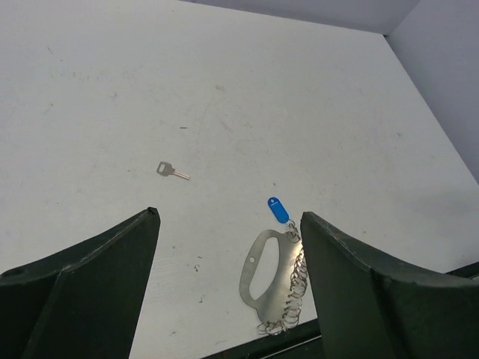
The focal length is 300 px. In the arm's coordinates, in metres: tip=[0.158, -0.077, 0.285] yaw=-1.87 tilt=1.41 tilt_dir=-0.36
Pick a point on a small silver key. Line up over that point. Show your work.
Small silver key: pixel (165, 168)
Spot straight below the gripper: (161, 294)
Error right in the image: about -0.020 m
Error up in the image: about 0.183 m
Image right, in the arm's axes = (cos(yaw), sin(yaw)) = (cos(-1.87), sin(-1.87)) = (-0.295, -0.956)
Image up, in the arm's axes = (-sin(yaw), cos(yaw)) = (0.956, -0.295)
Move = error right * image right + error up * image up = -0.020 * (-0.295, -0.956) + 0.183 * (0.956, -0.295) = (0.181, -0.035) m
Goal = tip + move = (0.158, -0.077) + (0.181, -0.035) = (0.339, -0.112) m
Length of the move = sqrt(0.181^2 + (-0.035)^2) = 0.184 m
Lined up before the move (within 0.02 m)? 0.184 >= 0.02, so no
